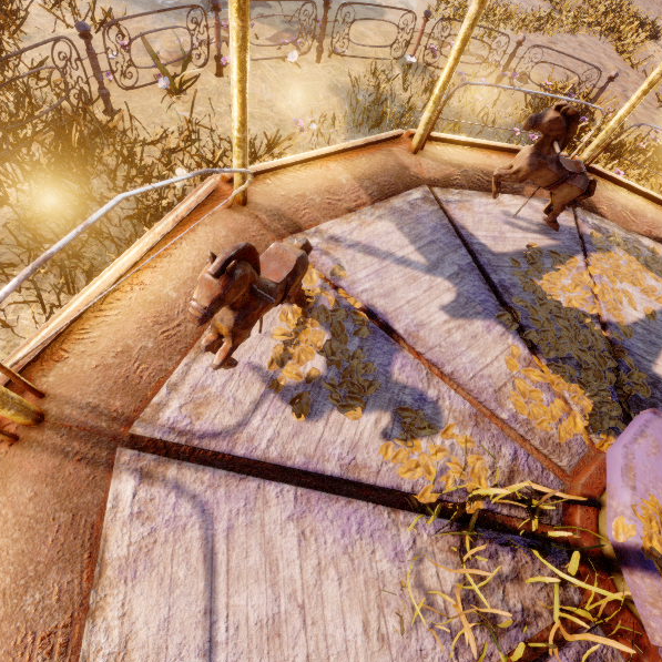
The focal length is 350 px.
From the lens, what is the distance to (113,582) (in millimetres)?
1578

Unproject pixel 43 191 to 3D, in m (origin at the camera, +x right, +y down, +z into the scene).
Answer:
(-3.26, -1.58, 3.99)

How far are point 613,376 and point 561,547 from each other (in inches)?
59.2

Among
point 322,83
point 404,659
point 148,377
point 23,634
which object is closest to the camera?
point 23,634

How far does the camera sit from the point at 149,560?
64.8 inches

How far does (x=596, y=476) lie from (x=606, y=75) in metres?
11.9

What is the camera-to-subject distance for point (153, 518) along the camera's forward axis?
172 centimetres

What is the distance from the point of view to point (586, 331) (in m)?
2.99

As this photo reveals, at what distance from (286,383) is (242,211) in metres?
1.40

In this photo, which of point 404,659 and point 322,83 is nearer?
point 404,659

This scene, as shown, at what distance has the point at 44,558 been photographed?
5.03ft

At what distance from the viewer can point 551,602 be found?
1.95m

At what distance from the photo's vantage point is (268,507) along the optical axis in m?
1.86

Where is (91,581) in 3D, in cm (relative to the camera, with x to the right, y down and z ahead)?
(-109, 114, 161)

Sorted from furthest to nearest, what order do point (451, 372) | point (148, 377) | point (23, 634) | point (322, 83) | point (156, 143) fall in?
1. point (322, 83)
2. point (156, 143)
3. point (451, 372)
4. point (148, 377)
5. point (23, 634)

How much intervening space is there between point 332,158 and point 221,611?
132 inches

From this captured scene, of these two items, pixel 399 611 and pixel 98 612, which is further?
pixel 399 611

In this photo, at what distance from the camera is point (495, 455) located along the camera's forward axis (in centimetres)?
230

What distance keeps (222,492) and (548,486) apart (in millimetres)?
1993

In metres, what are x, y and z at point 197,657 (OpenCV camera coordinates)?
(-0.58, 1.41, 1.54)

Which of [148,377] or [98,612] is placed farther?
[148,377]

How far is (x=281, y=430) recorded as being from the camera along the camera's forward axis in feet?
6.82

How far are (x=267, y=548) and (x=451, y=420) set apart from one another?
1341mm
